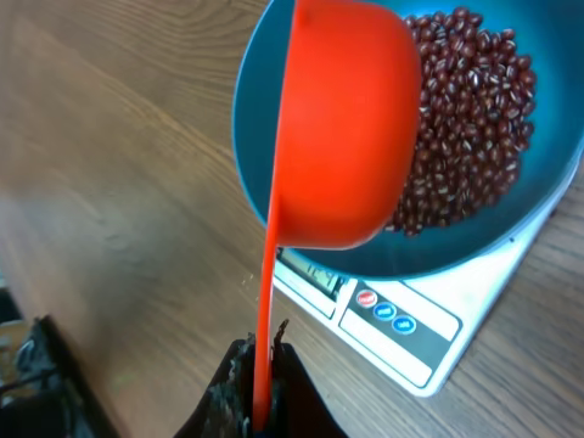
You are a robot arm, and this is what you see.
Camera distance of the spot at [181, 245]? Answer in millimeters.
Its depth is about 402 millimeters.
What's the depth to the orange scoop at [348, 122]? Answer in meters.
0.093 meters or so.
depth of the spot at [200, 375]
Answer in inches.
Depth: 15.0 inches.
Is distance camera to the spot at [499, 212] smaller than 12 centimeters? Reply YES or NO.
NO
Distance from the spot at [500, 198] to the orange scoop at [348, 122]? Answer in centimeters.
13.8 centimeters
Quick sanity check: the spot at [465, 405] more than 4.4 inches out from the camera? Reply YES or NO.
YES
